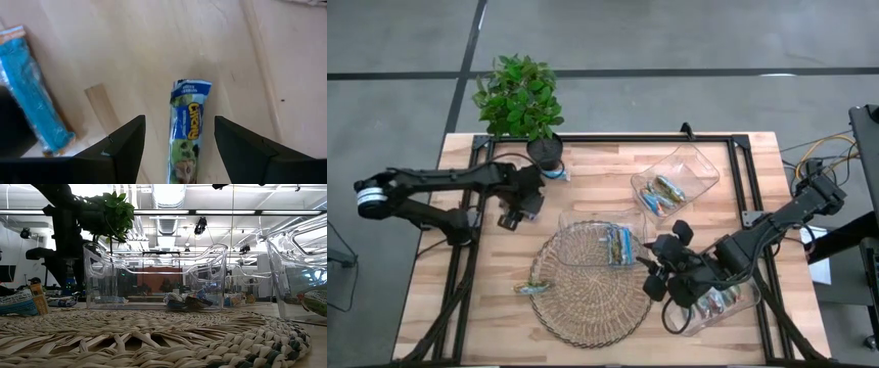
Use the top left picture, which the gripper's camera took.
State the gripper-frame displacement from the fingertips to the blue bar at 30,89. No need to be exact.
Left 0.14 metres, up 0.01 metres and forward 0.05 metres.
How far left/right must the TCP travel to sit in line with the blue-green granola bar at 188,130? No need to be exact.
Right 0.01 metres.
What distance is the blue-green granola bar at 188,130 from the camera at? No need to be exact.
Approximately 0.14 metres.
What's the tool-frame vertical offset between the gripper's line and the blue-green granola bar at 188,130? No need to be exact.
Down 0.02 metres.
